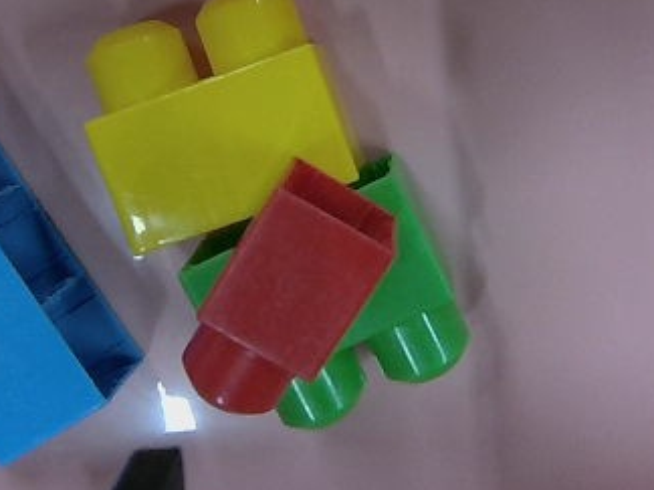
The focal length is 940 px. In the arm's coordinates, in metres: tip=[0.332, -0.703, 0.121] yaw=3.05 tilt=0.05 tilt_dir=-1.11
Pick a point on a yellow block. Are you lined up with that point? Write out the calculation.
Yellow block: pixel (196, 152)
Spot straight below the gripper: (450, 321)
Error right in the image ≈ -0.063 m
Error up in the image ≈ 0.047 m
Image right, in the arm's axes = (cos(yaw), sin(yaw)) = (cos(3.05), sin(3.05)) = (-0.996, 0.091)
Image up, in the arm's axes = (-sin(yaw), cos(yaw)) = (-0.091, -0.996)
Move = error right × image right + error up × image up = -0.063 × (-0.996, 0.091) + 0.047 × (-0.091, -0.996) = (0.058, -0.053) m
New position = tip + move = (0.332, -0.703) + (0.058, -0.053) = (0.390, -0.756) m
Length of the move = √(0.058² + (-0.053)²) = 0.079 m
Lined up (within 0.02 m)? 0.079 ≥ 0.02, so no
